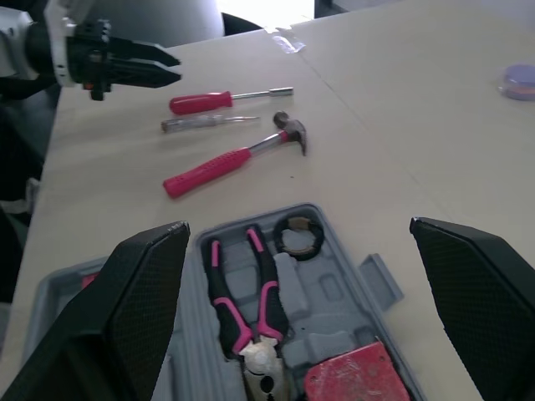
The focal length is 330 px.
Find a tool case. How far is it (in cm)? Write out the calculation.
Pixel: (335, 301)
Opposite edges: (289, 207), (289, 380)
Size in pixels = 380 - 207 = 173 px
True size ≈ 14.4 cm
Depth = focal length * true size / size in pixels = 330 * 14.4 / 173 = 27.5 cm
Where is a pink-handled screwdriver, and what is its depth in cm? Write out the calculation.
Pixel: (194, 104)
Opposite edges: (170, 107), (292, 88)
Size in pixels = sqrt((292 - 170)^2 + (107 - 88)^2) = 123 px
True size ≈ 17.6 cm
Depth = focal length * true size / size in pixels = 330 * 17.6 / 123 = 47.2 cm
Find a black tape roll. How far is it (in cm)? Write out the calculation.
Pixel: (296, 221)
Opposite edges: (275, 225), (320, 246)
Size in pixels = sqrt((320 - 275)^2 + (246 - 225)^2) = 50 px
True size ≈ 4.4 cm
Depth = focal length * true size / size in pixels = 330 * 4.4 / 50 = 29.0 cm
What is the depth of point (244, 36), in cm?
63.7
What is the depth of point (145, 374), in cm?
6.7
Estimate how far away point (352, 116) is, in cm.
44.0
